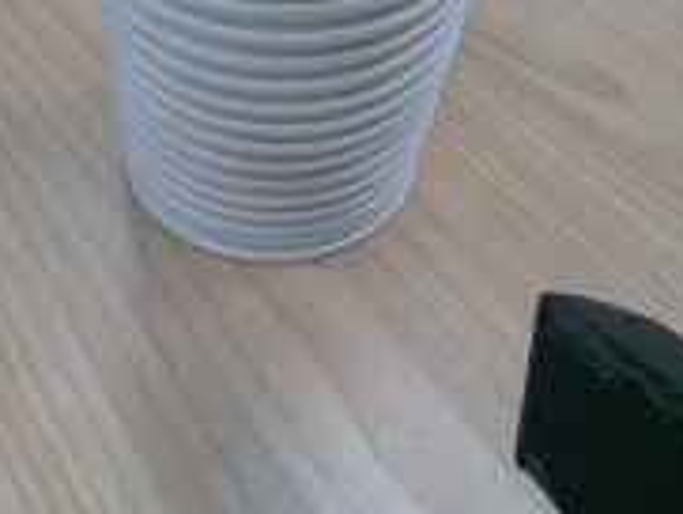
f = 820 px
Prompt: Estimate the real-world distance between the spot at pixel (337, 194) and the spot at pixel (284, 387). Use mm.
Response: approx 42 mm

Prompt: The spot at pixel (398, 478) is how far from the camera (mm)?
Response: About 166 mm.

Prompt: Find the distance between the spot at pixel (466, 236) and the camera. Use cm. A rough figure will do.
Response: The camera is 20 cm from the spot at pixel (466, 236).

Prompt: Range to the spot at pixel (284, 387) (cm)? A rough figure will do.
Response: Roughly 17 cm.

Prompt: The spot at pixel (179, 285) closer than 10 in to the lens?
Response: yes

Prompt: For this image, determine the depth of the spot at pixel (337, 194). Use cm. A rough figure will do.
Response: I'd say 17 cm.

